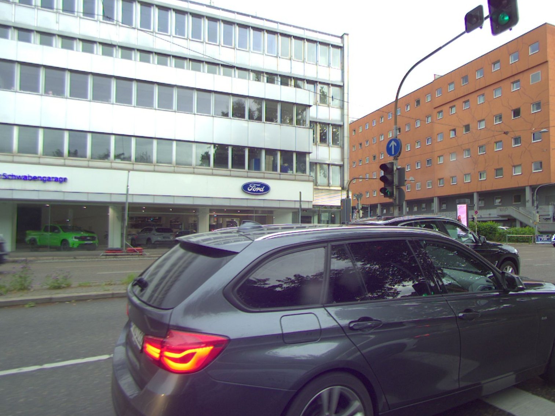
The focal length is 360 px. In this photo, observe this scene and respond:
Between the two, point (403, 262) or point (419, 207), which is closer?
point (403, 262)

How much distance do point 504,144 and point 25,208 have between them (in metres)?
60.4

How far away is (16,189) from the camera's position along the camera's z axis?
68.0ft

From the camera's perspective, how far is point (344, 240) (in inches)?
90.3

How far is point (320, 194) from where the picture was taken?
1237 inches

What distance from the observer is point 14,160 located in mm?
20701

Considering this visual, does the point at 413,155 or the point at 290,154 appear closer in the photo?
the point at 290,154

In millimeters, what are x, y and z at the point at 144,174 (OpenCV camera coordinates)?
(-8413, -2064, 23155)

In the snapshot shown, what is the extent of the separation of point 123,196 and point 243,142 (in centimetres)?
869

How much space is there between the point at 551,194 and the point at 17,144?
200 feet

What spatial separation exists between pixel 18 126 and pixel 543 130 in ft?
189

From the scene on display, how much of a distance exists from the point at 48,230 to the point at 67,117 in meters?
7.32

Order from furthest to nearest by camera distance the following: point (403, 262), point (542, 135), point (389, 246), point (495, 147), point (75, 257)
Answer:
1. point (495, 147)
2. point (542, 135)
3. point (75, 257)
4. point (403, 262)
5. point (389, 246)

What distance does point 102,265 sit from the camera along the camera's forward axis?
1332 centimetres

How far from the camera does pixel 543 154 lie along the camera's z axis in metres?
47.4

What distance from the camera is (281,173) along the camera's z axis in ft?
87.1

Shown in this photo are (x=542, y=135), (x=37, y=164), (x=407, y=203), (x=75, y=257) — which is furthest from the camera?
(x=407, y=203)

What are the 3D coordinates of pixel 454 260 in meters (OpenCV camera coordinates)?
(1.41, 0.40, 2.83)

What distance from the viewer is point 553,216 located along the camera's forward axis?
47.4 metres

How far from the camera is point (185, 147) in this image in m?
26.3

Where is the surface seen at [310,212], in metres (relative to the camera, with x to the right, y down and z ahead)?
(3.48, 0.50, 37.97)

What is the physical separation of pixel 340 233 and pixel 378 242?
0.29 m

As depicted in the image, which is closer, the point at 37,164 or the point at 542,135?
the point at 37,164
